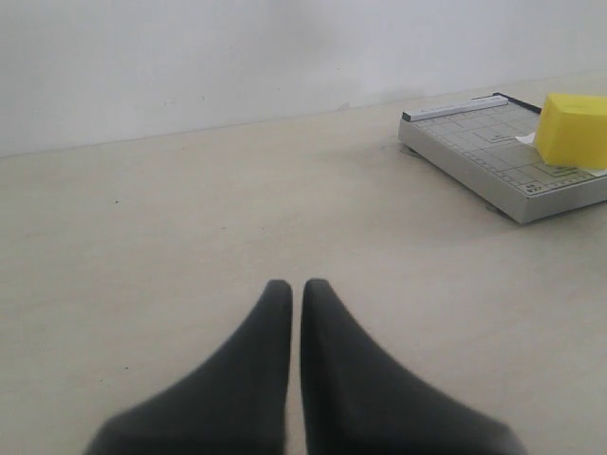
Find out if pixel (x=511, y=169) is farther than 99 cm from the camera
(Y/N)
N
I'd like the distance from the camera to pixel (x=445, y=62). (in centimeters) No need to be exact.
77 cm
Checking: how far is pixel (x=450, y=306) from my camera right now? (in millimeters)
375 mm
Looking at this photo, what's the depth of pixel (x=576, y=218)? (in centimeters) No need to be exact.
48 cm
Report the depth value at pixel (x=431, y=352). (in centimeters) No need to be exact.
34 cm
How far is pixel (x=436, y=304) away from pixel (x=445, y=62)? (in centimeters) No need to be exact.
52 cm
